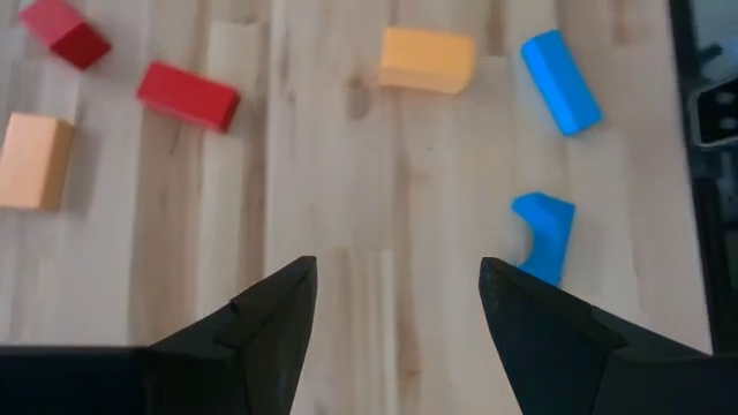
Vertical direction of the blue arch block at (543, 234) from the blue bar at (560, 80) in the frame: down
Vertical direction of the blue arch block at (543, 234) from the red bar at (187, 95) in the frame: down
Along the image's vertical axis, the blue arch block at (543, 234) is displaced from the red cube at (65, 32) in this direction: down.
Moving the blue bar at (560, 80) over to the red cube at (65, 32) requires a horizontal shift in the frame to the left.
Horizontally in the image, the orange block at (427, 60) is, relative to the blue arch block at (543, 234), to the left.
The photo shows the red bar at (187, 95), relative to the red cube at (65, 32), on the right.
